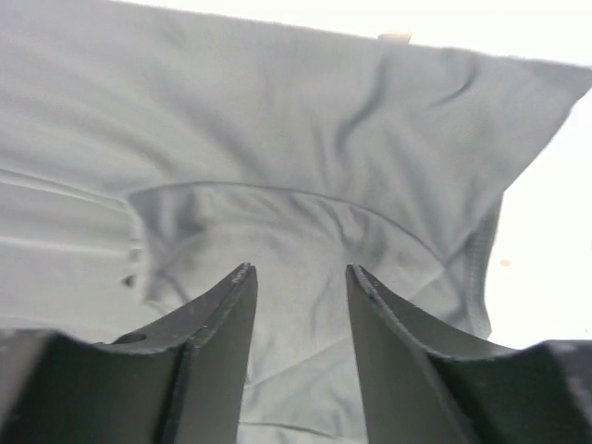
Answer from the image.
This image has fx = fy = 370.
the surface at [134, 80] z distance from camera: 8.0 inches
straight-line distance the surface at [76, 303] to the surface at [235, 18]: 8.3 inches
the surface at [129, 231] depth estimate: 9.0 inches
